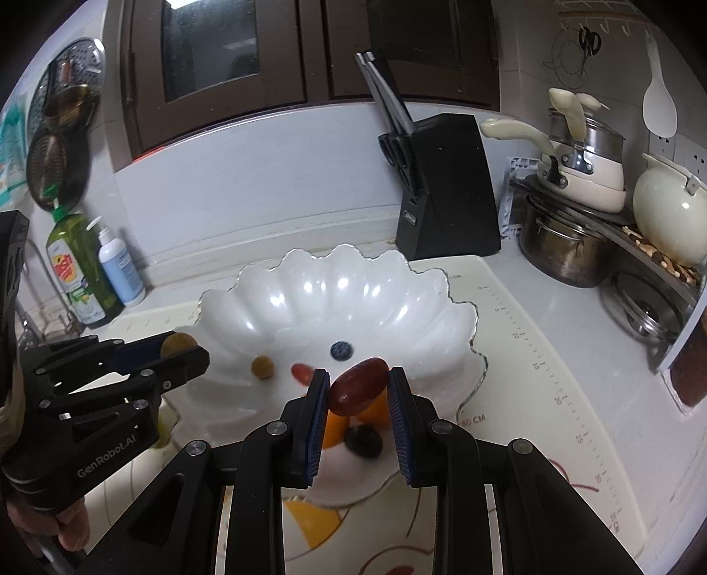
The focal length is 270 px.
- Looking at the dark red oval fruit near (357, 388), how wide is it? No need to be exact. Spell it out.
- two centimetres
